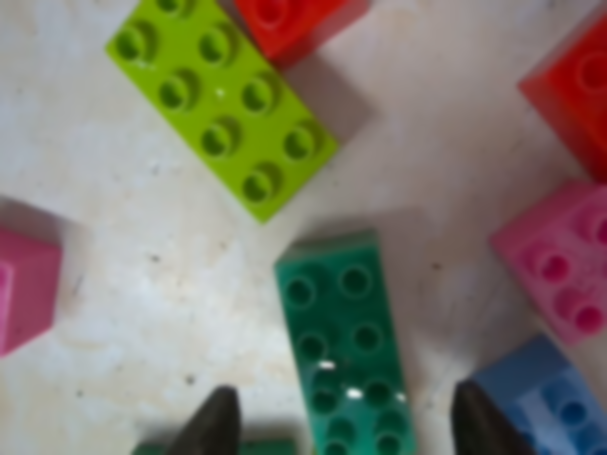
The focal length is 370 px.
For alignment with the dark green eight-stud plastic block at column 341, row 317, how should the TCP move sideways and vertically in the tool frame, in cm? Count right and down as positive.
(+0.0, -1.5)
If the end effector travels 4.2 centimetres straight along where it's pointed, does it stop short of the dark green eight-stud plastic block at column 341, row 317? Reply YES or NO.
NO.
